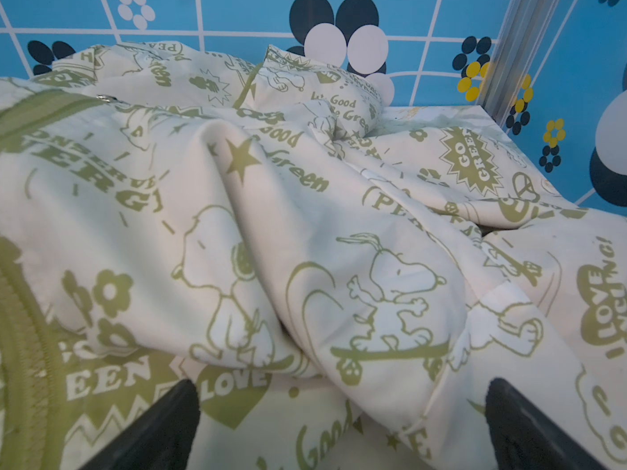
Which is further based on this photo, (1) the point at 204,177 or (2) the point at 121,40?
(2) the point at 121,40

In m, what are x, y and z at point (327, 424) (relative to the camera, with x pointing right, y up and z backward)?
(0.006, -0.062, -0.106)

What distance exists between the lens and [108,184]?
0.394 ft

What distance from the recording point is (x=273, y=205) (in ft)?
0.329

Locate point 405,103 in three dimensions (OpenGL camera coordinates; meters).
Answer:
(0.139, 0.184, -0.427)

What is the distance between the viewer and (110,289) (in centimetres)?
9.4

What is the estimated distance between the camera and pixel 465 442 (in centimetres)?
9.3

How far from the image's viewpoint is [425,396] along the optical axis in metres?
0.094

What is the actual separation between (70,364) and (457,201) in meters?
0.202

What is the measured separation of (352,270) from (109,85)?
0.745 feet

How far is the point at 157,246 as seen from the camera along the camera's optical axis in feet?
0.347

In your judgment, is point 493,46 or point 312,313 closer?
point 312,313

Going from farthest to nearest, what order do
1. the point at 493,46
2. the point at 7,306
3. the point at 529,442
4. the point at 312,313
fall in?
the point at 493,46 → the point at 7,306 → the point at 312,313 → the point at 529,442

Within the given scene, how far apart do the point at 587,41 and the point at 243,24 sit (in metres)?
0.385

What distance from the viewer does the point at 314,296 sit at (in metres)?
0.097

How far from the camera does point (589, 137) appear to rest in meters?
0.290

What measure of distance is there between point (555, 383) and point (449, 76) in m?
0.415

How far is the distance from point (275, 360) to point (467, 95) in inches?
18.50

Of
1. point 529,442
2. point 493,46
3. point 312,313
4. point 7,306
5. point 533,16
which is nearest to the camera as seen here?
point 529,442

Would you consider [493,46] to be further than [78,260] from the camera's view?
Yes

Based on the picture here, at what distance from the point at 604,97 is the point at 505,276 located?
305 millimetres

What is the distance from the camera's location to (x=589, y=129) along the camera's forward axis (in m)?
0.291

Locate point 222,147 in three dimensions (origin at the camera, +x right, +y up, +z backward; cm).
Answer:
(-3.0, 2.8, -10.3)
